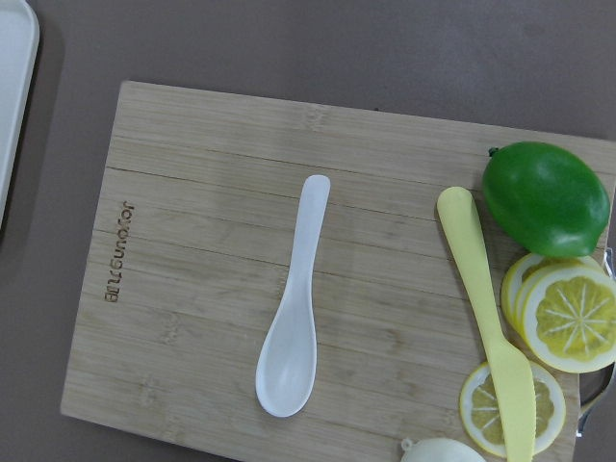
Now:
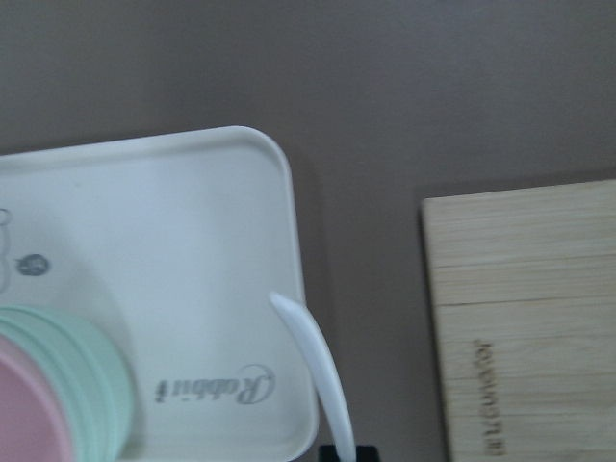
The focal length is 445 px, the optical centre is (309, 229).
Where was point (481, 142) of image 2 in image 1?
[187, 52]
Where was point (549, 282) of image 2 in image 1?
[190, 167]
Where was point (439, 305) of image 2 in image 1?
[107, 167]
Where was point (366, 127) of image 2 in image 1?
[109, 19]
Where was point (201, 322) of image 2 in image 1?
out of view
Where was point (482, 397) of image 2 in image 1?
[114, 250]
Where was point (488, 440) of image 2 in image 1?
[108, 287]
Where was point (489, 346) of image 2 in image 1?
[132, 209]
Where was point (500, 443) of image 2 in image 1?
[116, 291]
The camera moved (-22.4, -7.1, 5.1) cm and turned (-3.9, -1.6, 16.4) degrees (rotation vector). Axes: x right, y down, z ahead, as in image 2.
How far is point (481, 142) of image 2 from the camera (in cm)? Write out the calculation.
In image 1: (187, 52)
Lens distortion: small
Without the rotation = (187, 52) rotated by (3.9, 1.6, -16.4) degrees = (147, 59)
Parallax in x = 147 - 481 = -334 px
Pixels from centre = 147 - 309 = -162 px
Depth = (focal length * move right - pixels from centre * move ahead) / parallax = (445 * (-22.4) - (-162) * 5.1) / (-334) = (-9968 - (-826.2)) / (-334) = -9141.8 / (-334) = 27.4 cm
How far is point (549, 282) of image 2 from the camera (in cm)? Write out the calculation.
In image 1: (190, 167)
Lens distortion: small
Without the rotation = (190, 167) rotated by (3.9, 1.6, -16.4) degrees = (185, 171)
Parallax in x = 185 - 549 = -364 px
Pixels from centre = 185 - 309 = -124 px
Depth = (focal length * move right - pixels from centre * move ahead) / parallax = (445 * (-22.4) - (-124) * 5.1) / (-364) = (-9968 - (-632.4)) / (-364) = -9335.6 / (-364) = 25.6 cm
